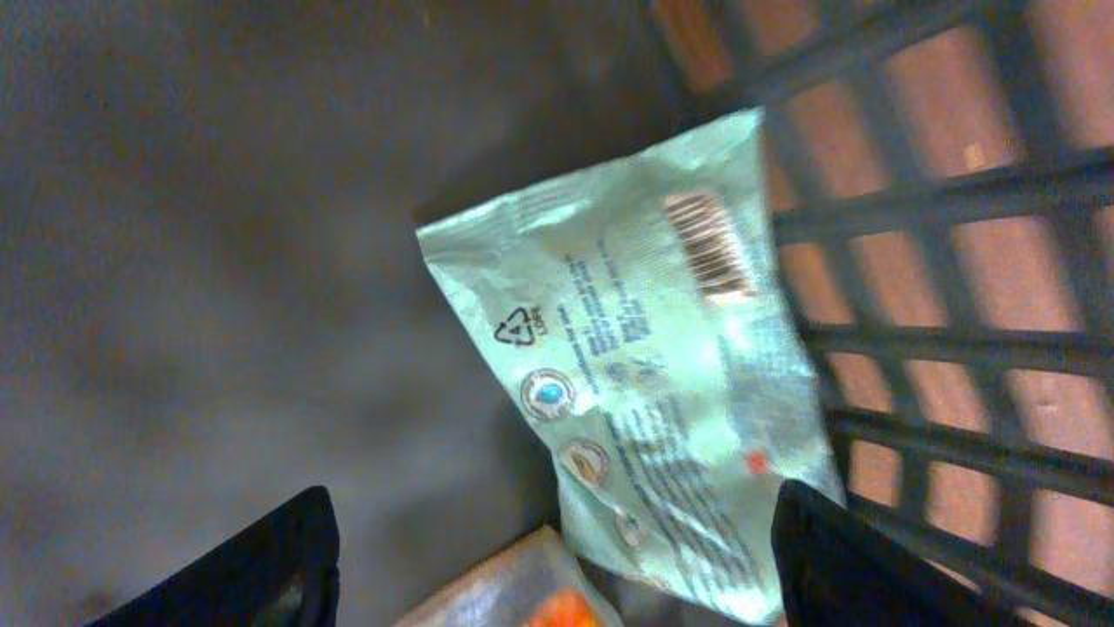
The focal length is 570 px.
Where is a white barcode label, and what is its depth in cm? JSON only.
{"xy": [693, 209], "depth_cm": 13.3}
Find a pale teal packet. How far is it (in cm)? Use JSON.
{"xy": [604, 269], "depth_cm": 13.1}
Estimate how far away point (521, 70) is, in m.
0.147
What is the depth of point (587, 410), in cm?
13.6
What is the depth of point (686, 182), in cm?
13.4
